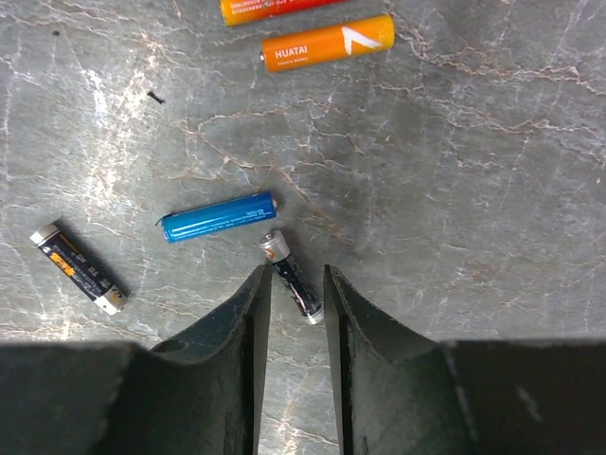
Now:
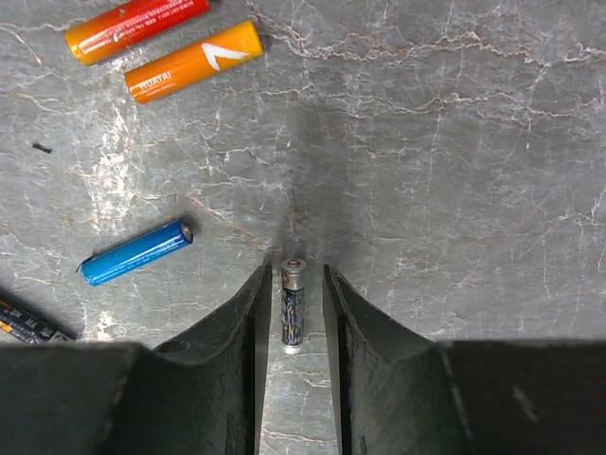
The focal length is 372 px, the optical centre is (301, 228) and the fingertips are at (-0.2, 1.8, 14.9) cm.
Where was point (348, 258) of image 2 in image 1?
[414, 259]
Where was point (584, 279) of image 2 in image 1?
out of view
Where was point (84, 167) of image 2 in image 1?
[190, 123]
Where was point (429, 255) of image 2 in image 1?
[487, 270]
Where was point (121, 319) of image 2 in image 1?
[179, 284]
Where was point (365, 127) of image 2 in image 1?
[459, 136]
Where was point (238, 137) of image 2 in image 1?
[343, 123]
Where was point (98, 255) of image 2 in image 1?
[179, 213]
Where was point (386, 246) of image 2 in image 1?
[451, 254]
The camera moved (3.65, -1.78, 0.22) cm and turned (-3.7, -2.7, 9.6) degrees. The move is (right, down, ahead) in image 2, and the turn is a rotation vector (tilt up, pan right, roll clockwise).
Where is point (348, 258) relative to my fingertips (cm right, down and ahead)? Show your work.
In image 1: (414, 259)
Lens distortion: small
With the camera's turn undone = (414, 259) rotated by (3.7, 2.7, -9.6) degrees = (435, 214)
Disparity in x = 435 - 348 = 87 px
Pixels from centre = 435 - 301 = 134 px
Depth = (focal length × move right - pixels from centre × move ahead) / disparity = (372 × 3.65 - 134 × 0.22) / 87 = (1357.8 - 29.48) / 87 = 1328.32 / 87 = 15.3 cm
Right of the camera = (x - centre x) × depth / focal length = (348 - 301) × 15.3 / 372 = 1.9 cm
Down from the camera = (y - centre y) × depth / focal length = (258 - 228) × 15.3 / 372 = 1.2 cm
Offset = (right, down, depth) - fingertips = (1.9, 1.2, 15.3) - (-0.2, 1.8, 14.9) = (2.1, -0.6, 0.4) cm
Would the fingertips close on that exact spot? maybe
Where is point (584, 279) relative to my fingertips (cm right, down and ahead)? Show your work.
In image 1: out of view, so can't triangulate
Depth ≈ 16.7 cm
Right of the camera ≈ 12.9 cm
Down from the camera ≈ 2.3 cm
Offset = (right, down, depth) - fingertips = (12.9, 2.3, 16.7) - (-0.2, 1.8, 14.9) = (13.1, 0.5, 1.8) cm
Would the fingertips close on that exact spot? no
